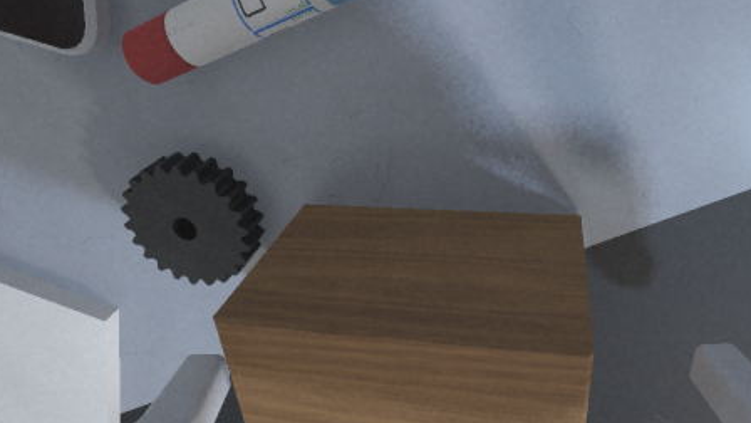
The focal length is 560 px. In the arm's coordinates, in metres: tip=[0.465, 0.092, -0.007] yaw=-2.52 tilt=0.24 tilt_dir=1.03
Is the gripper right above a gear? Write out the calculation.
Gear: pixel (205, 205)
Spot straight below the gripper: (479, 274)
Offset right in the image ≈ -0.076 m
Offset up in the image ≈ 0.021 m
Image right, in the arm's axes = (cos(yaw), sin(yaw)) = (cos(-2.52), sin(-2.52)) = (-0.813, -0.582)
Image up, in the arm's axes = (-sin(yaw), cos(yaw)) = (0.582, -0.813)
Move = offset right · image right + offset up · image up = -0.076 · (-0.813, -0.582) + 0.021 · (0.582, -0.813) = (0.074, 0.027) m
Goal = tip + move = (0.465, 0.092) + (0.074, 0.027) = (0.539, 0.119) m
Distance to move = √(0.074² + 0.027²) = 0.079 m
Lined up (within 0.02 m)? 0.079 ≥ 0.02, so no
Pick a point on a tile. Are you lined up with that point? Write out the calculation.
Tile: pixel (9, 344)
Spot straight below the gripper: (479, 274)
Offset right in the image ≈ -0.172 m
Offset up in the image ≈ -0.048 m
Image right, in the arm's axes = (cos(yaw), sin(yaw)) = (cos(-2.52), sin(-2.52)) = (-0.813, -0.582)
Image up, in the arm's axes = (-sin(yaw), cos(yaw)) = (0.582, -0.813)
Move = offset right · image right + offset up · image up = -0.172 · (-0.813, -0.582) + (-0.048) · (0.582, -0.813) = (0.112, 0.139) m
Goal = tip + move = (0.465, 0.092) + (0.112, 0.139) = (0.577, 0.231) m
Distance to move = √(0.112² + 0.139²) = 0.179 m
Lined up (within 0.02 m)? 0.179 ≥ 0.02, so no
